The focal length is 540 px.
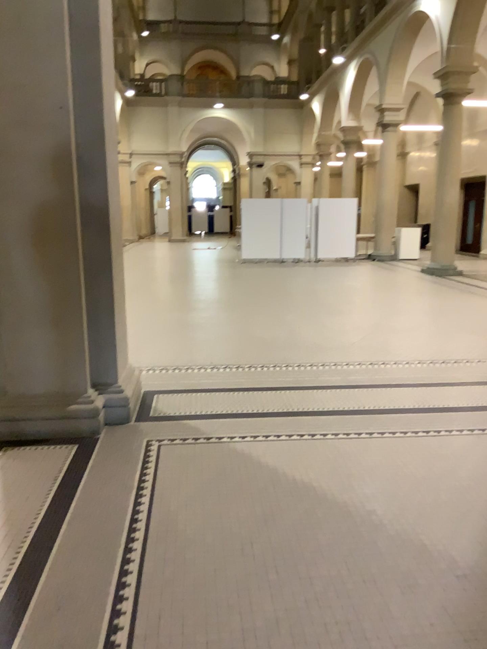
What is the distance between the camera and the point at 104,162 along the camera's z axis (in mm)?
3662

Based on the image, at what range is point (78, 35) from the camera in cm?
347

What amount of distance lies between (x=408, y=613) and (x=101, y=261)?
2.81 meters

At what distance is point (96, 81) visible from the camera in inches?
141

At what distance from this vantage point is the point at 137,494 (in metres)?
2.91

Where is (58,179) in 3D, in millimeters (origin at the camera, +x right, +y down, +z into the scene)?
(-1186, -885, 3465)

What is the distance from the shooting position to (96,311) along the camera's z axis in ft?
12.6

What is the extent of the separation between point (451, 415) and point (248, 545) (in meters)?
2.24

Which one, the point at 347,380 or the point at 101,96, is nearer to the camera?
the point at 101,96

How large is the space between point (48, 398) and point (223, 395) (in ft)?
4.63

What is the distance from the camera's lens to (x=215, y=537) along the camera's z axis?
252 centimetres

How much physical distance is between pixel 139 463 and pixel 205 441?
20.4 inches

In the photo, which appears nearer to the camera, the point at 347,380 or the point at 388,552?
the point at 388,552

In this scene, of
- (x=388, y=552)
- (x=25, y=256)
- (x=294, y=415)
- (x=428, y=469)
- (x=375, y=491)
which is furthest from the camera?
(x=294, y=415)

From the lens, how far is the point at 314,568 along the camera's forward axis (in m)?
2.31

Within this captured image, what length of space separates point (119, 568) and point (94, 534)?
0.97 feet

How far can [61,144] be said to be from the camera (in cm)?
344

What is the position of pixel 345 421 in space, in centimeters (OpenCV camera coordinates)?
(76, 76, 397)

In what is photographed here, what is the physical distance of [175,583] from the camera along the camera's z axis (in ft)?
7.27

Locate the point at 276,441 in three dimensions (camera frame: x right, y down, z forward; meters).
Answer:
(0.23, 0.83, 3.63)

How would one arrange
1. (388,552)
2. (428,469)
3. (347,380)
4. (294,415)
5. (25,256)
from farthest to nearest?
(347,380) > (294,415) > (25,256) > (428,469) > (388,552)

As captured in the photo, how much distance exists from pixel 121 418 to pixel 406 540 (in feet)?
7.15
